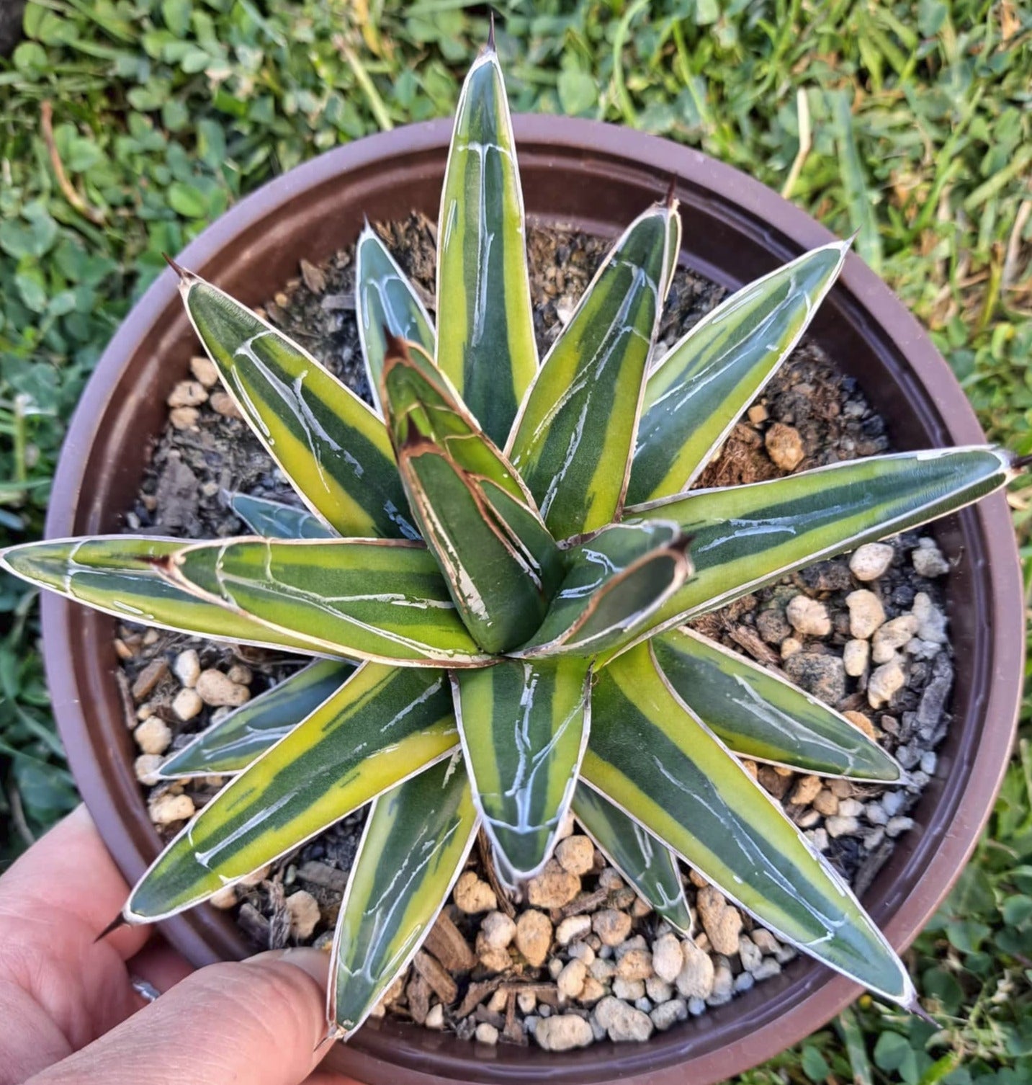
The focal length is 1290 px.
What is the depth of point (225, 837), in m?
0.182
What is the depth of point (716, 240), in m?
0.235
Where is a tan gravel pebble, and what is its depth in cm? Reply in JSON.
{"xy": [719, 920], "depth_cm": 21.3}
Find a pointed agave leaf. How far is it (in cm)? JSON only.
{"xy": [486, 259], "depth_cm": 19.0}
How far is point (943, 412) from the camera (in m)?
0.220
